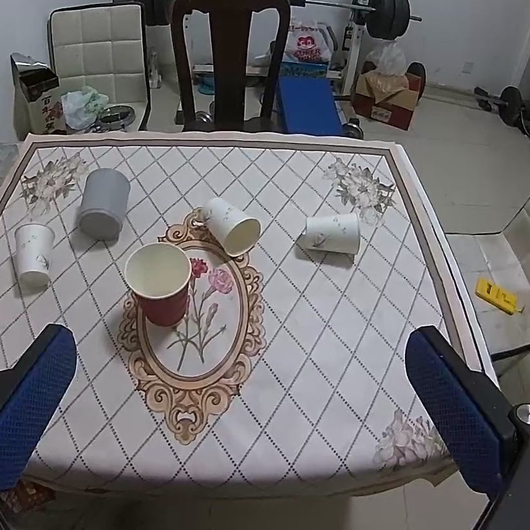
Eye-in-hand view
Would the left-right distance between the white paper cup @ (234, 228) and the grey cup @ (105, 199) start shrinking if the white paper cup @ (234, 228) rolled toward the left of the picture?
(A) no
(B) yes
=> B
To set a cup at the far right of the pair in the image, next to which object should it go, the white paper cup @ (234, 228) or the grey cup @ (105, 199)?
(A) the grey cup
(B) the white paper cup
=> B
